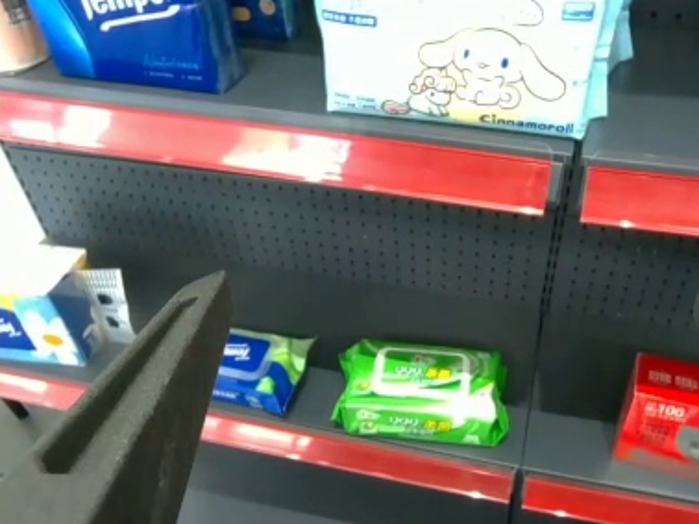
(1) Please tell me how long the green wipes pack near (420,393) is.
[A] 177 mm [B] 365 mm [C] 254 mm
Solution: A
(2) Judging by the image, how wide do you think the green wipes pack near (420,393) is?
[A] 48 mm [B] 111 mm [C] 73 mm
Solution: B
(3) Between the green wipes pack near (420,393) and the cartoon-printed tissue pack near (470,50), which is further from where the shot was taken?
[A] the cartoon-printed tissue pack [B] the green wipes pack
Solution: B
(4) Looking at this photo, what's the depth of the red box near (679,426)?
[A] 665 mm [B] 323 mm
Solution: A
